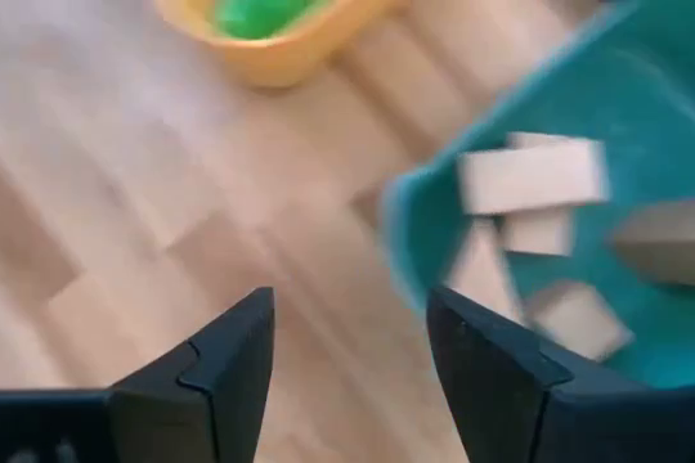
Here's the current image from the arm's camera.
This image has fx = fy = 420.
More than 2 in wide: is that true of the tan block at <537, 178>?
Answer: Nope
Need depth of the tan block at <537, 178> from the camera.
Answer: 7.7 in
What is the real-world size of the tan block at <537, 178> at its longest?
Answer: 2.6 in
